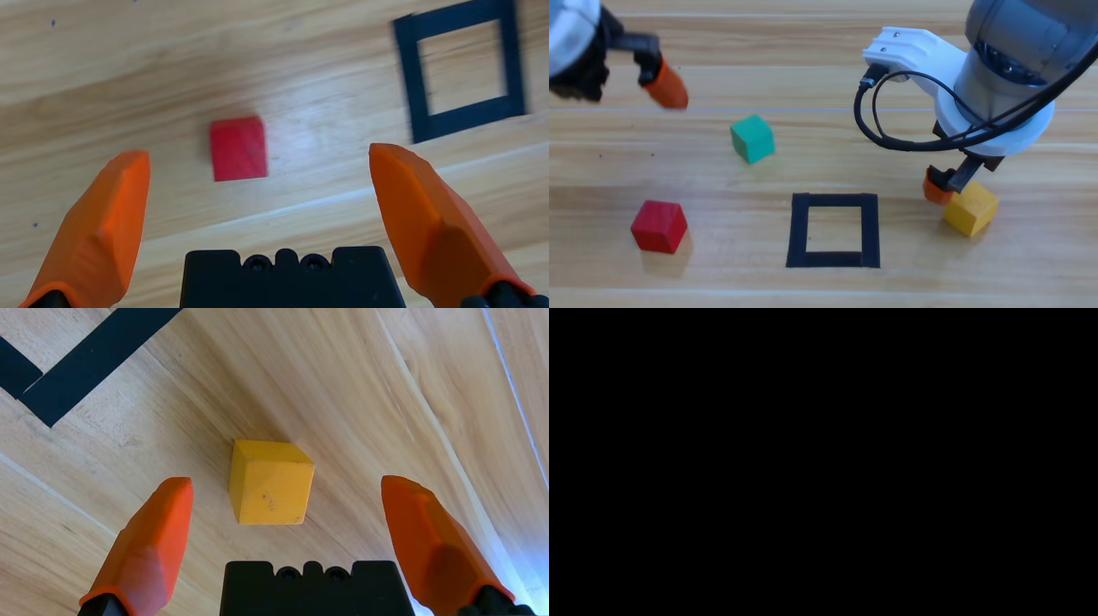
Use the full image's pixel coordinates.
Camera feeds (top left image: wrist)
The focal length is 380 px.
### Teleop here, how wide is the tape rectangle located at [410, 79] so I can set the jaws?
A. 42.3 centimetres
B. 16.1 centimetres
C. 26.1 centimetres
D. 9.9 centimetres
D

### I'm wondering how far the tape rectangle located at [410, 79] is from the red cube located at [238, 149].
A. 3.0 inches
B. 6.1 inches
B

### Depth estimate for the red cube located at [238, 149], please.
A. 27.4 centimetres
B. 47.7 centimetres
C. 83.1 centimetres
A

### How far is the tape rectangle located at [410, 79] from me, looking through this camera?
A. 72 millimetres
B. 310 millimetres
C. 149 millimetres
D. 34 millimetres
B

